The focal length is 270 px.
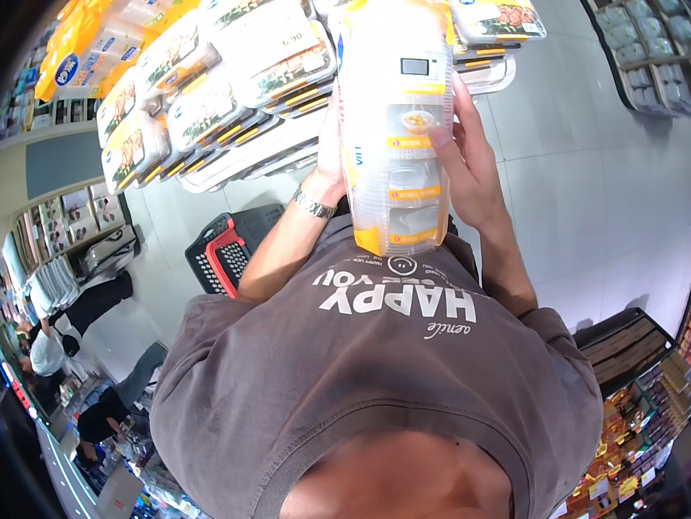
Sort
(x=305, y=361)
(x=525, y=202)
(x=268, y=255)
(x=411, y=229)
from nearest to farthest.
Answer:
(x=305, y=361) < (x=411, y=229) < (x=268, y=255) < (x=525, y=202)

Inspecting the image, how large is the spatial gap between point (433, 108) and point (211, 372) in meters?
0.29

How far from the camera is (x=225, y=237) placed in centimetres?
82.7

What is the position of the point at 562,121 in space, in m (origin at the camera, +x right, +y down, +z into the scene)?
(1.360, -0.916, 1.100)

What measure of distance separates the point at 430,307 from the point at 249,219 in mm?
1043

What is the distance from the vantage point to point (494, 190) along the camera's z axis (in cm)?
22.4

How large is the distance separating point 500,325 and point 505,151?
146.8cm

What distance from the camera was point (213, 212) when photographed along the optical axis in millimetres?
1733

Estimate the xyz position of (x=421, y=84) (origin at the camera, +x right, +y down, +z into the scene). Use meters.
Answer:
(0.059, -0.149, 0.182)

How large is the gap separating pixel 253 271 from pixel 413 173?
27.0 centimetres

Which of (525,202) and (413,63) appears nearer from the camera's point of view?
(413,63)

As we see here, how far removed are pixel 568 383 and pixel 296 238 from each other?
0.36 metres

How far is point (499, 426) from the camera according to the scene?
4.90 inches

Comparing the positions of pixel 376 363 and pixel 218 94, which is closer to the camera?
pixel 376 363

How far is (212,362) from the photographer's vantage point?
19.6cm

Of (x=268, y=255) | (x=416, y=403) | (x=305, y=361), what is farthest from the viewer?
(x=268, y=255)

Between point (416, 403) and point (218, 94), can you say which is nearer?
point (416, 403)

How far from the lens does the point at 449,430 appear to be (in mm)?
131

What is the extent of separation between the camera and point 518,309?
1.050 ft

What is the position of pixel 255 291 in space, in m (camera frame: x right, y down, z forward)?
(-0.135, 0.047, 0.380)

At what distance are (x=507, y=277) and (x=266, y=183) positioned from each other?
1511mm

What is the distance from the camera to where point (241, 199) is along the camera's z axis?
5.388ft

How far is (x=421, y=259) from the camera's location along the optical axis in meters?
0.31
